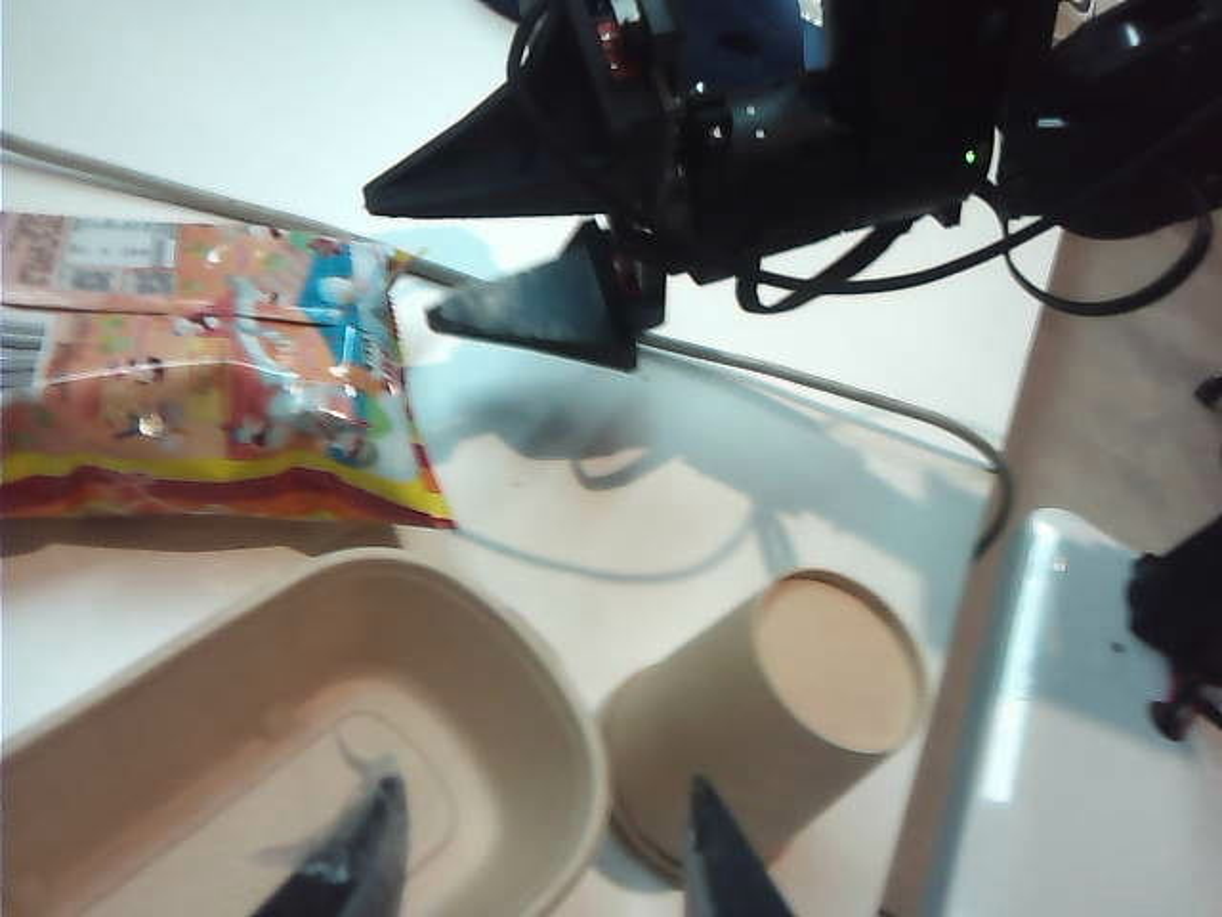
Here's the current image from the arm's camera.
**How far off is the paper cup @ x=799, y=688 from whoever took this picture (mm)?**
225 mm

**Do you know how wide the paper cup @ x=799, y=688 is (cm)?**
5.8 cm

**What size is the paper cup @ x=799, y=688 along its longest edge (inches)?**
4.4 in

